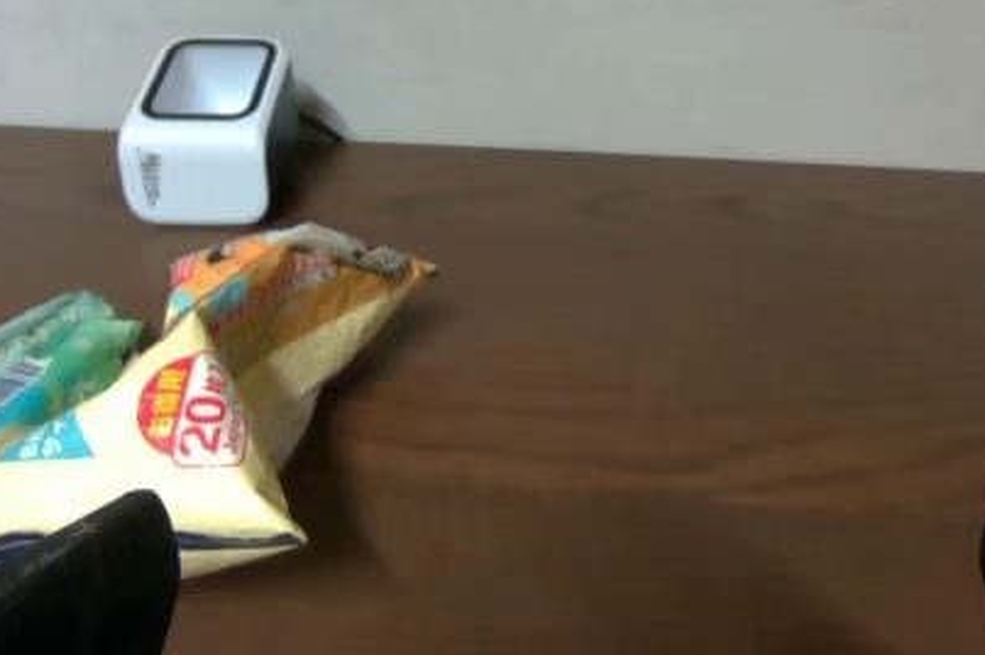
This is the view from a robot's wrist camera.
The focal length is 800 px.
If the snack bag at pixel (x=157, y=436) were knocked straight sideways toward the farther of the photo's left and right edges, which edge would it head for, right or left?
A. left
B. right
B
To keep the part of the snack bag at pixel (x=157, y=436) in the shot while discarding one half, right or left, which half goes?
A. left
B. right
B
